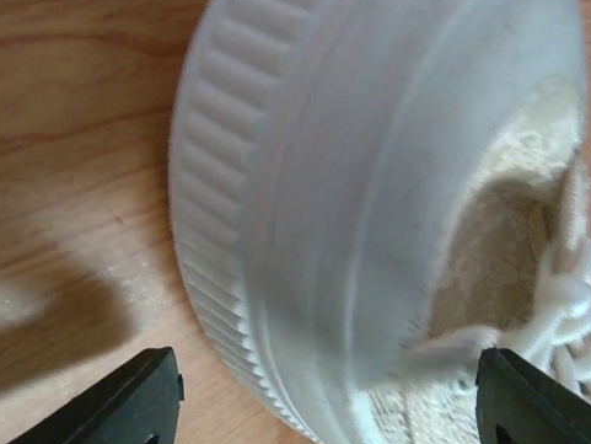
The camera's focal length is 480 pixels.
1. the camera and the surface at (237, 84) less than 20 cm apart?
yes
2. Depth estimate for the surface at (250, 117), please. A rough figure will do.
It's about 7 cm away.
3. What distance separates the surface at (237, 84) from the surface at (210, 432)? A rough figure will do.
The distance is about 10 cm.
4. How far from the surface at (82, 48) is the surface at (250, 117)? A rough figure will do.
3 cm or so.
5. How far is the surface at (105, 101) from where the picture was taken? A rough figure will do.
Close to 9 cm.
